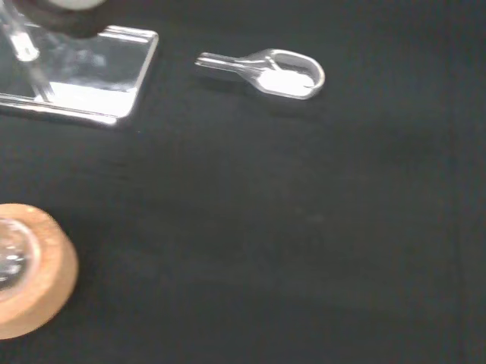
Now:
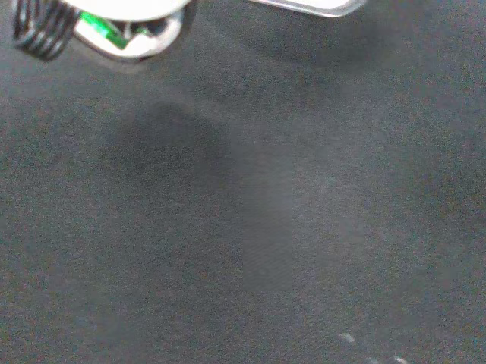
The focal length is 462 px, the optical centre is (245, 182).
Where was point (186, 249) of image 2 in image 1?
[246, 183]
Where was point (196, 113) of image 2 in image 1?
[249, 136]
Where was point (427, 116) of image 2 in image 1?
[342, 136]
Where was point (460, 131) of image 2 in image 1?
[355, 141]
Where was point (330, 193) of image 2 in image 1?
[299, 165]
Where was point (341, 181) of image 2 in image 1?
[304, 160]
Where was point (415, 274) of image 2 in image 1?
[329, 192]
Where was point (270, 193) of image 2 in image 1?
[277, 165]
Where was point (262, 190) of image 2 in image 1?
[274, 164]
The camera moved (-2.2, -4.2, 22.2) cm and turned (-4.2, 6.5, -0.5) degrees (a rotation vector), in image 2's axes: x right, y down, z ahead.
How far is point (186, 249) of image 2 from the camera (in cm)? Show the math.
In image 1: (246, 183)
Lens distortion: small
Without the rotation = (246, 183) rotated by (4.2, -6.5, 0.5) degrees = (193, 149)
Disparity in y = 149 - 249 = -100 px
Pixels from centre = 149 - 182 = -33 px
Depth = (focal length * move down - pixels from centre * move ahead) / disparity = (462 * (-4.2) - (-33) * 22.2) / (-100) = (-1940.4 - (-732.6)) / (-100) = -1207.8 / (-100) = 12.1 cm
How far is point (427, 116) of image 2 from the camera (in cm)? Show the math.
In image 1: (342, 136)
Lens distortion: small
Without the rotation = (342, 136) rotated by (4.2, -6.5, 0.5) degrees = (290, 103)
Disparity in x = 290 - 427 = -137 px
Pixels from centre = 290 - 245 = 45 px
Depth = (focal length * move right - pixels from centre * move ahead) / disparity = (462 * (-2.2) - 45 * 22.2) / (-137) = (-1016.4 - 999) / (-137) = -2015.4 / (-137) = 14.7 cm
